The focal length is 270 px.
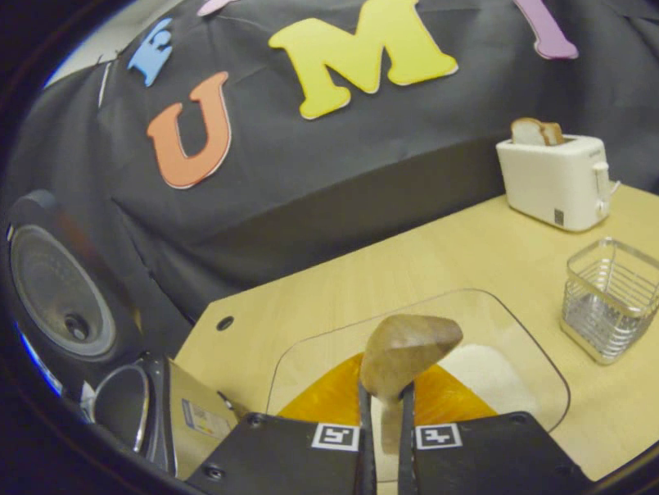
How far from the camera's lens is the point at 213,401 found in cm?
22.1

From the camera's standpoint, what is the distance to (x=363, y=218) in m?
0.597

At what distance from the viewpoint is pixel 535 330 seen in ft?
0.699

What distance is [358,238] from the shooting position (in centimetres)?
62.7

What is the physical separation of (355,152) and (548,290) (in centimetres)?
46.2

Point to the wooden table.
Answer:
[434,259]

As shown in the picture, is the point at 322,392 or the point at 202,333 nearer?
the point at 322,392

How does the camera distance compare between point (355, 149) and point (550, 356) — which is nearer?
point (550, 356)

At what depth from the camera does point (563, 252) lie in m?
0.284

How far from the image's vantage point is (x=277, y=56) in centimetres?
44.9

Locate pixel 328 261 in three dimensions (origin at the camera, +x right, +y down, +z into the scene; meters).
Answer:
(-0.003, 0.040, 0.656)

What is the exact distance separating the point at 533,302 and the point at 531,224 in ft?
0.776

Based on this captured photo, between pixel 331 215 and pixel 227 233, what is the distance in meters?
0.292

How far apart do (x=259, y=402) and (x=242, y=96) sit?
695mm

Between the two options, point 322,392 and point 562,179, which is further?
point 562,179

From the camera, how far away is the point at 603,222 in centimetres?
26.8

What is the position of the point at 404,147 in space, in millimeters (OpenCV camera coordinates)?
(148, -236, 493)

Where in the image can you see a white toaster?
(557,181)

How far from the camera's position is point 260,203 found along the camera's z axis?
2.002 feet
